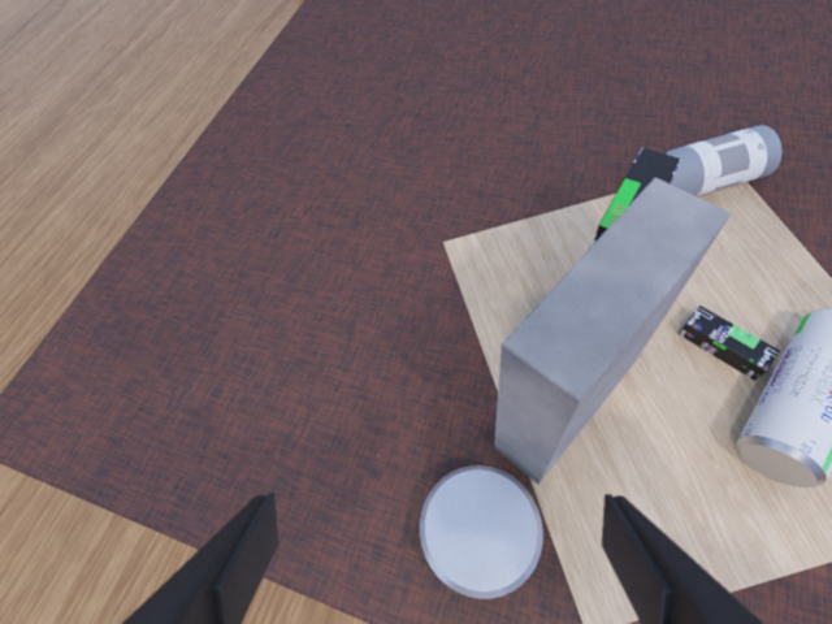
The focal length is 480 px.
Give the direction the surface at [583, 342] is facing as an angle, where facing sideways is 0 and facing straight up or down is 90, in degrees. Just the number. 90
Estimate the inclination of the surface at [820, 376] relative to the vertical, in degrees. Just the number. 74
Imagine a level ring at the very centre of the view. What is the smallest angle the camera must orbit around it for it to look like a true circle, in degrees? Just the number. 31
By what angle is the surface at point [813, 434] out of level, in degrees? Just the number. 5
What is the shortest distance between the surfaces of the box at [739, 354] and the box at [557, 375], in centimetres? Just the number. 4.7
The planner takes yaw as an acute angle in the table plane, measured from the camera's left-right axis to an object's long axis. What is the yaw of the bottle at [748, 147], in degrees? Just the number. 14
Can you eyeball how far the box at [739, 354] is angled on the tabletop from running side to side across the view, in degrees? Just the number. 44
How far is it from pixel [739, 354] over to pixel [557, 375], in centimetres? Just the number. 25.6
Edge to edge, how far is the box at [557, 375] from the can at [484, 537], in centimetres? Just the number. 1.4
